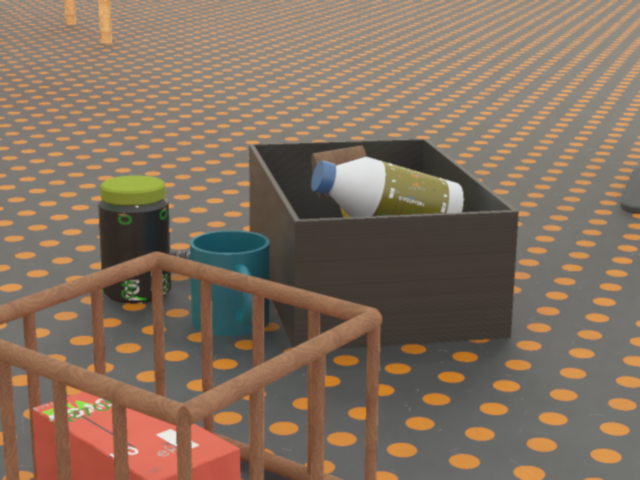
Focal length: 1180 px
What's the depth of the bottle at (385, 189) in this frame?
Looks like 110.8 cm.
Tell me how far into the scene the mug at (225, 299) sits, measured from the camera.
Around 106.6 cm.
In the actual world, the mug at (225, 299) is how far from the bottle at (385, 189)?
Just about 18.3 cm.
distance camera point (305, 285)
Estimated at 102.6 cm.
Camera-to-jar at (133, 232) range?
112.5 cm or so.
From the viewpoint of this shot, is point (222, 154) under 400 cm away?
yep
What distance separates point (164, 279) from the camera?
Estimated at 115.8 cm.
